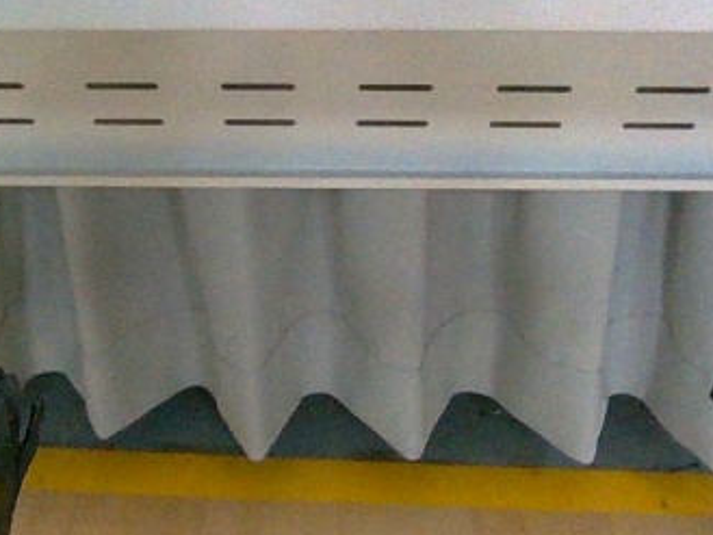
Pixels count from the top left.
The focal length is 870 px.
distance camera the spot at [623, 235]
75.0 cm

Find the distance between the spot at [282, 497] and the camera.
81.5 cm

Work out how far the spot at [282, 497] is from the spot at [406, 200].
30.6 cm

